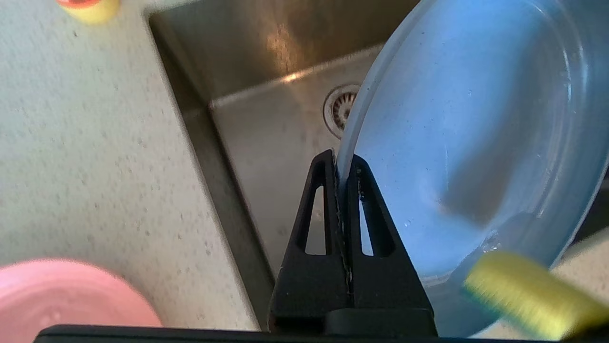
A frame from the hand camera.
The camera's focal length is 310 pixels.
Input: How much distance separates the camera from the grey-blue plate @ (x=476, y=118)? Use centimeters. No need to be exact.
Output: Close to 19 cm.
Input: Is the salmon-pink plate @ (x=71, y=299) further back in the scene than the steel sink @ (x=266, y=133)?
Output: nope
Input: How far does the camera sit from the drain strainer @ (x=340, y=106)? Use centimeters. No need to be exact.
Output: Estimated at 55 cm.
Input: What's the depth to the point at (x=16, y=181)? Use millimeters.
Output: I'd say 263 mm.
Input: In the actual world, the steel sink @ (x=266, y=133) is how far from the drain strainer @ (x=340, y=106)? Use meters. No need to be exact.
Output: Best guess: 0.14 m.
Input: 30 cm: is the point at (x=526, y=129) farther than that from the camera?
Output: nope
